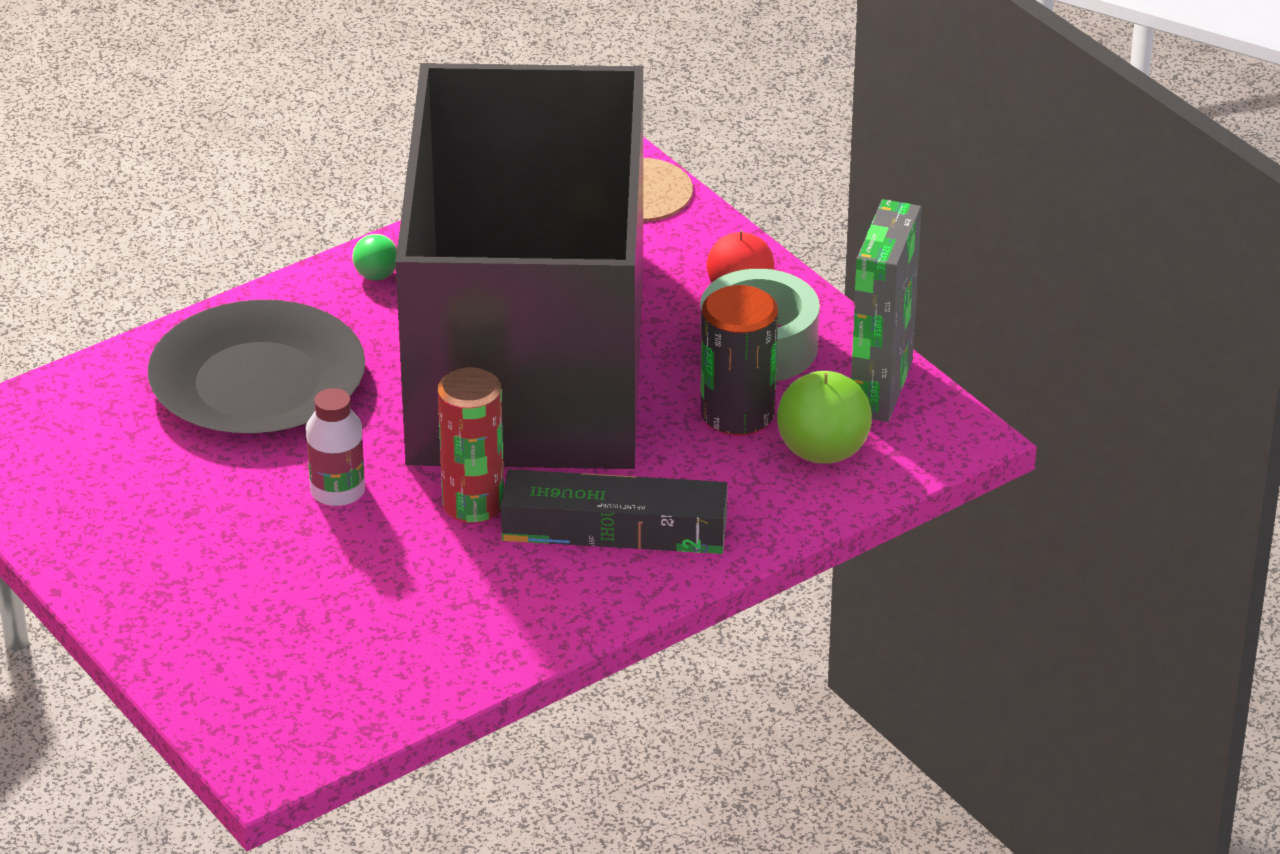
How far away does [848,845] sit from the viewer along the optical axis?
423.7 centimetres

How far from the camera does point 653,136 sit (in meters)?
5.315

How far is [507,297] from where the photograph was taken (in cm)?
320.5

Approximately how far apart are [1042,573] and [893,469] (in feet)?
2.241

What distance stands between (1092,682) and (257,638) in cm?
113.5

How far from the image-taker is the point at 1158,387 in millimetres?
3667

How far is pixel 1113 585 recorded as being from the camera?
3.861 m

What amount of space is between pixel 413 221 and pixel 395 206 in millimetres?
1924

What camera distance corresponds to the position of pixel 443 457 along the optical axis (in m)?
3.229

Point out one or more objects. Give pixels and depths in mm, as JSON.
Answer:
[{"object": "box", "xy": [614, 511], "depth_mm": 3213}]

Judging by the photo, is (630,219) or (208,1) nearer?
(630,219)

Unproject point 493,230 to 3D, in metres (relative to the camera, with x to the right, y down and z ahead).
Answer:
(-0.135, -0.181, 3.523)

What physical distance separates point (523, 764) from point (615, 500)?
1.164m

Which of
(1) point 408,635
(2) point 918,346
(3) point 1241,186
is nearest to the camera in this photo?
(1) point 408,635

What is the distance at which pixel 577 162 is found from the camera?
11.393 feet

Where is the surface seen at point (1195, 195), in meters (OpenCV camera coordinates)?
(0.510, -0.213, 3.505)

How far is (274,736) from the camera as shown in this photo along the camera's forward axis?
120.35 inches

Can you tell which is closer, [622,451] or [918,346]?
[622,451]
